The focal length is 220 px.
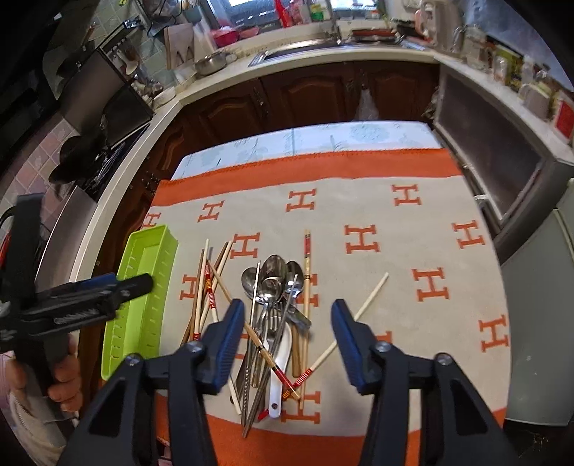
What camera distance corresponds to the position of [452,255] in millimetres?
242

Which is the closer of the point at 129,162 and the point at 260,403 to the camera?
the point at 260,403

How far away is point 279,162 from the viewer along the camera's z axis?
1.355ft

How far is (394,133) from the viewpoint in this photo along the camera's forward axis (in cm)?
39.8

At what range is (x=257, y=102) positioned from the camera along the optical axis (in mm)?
739

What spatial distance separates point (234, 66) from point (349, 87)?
566 millimetres

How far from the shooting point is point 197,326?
0.28m

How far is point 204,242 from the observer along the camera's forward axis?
0.36 m

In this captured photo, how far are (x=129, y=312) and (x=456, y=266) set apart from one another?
0.55m

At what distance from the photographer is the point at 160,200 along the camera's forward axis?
45.7 cm

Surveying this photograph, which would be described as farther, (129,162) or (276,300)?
(129,162)

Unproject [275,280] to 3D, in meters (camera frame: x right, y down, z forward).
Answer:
(-0.015, 0.043, 0.273)

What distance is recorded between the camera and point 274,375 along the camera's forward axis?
21.7 centimetres

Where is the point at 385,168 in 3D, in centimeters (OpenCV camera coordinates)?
(17.3, -13.9, 34.6)

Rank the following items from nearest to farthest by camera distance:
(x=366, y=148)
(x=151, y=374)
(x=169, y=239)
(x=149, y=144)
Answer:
(x=151, y=374) → (x=169, y=239) → (x=366, y=148) → (x=149, y=144)

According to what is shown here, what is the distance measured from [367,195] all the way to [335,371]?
0.26 metres

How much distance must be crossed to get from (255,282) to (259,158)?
29.4cm
